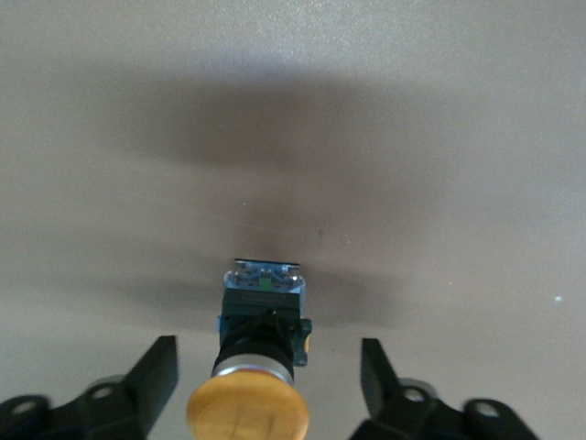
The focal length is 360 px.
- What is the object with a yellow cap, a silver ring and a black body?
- A push button switch
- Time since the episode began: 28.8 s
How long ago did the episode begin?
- 28.8 seconds ago
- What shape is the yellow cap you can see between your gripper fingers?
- The yellow cap is round, like a disc or mushroom head.
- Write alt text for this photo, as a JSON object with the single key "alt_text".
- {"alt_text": "A push button switch with a yellow cap lies on a plain grey surface between two black gripper fingers."}
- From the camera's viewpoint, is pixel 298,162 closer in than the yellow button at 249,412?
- no
